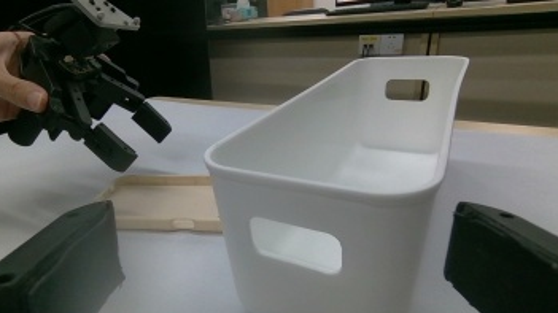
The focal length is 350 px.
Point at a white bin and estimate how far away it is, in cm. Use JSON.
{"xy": [328, 172], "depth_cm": 31.5}
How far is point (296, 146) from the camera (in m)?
0.24
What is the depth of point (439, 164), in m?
0.12
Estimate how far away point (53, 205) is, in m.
0.34
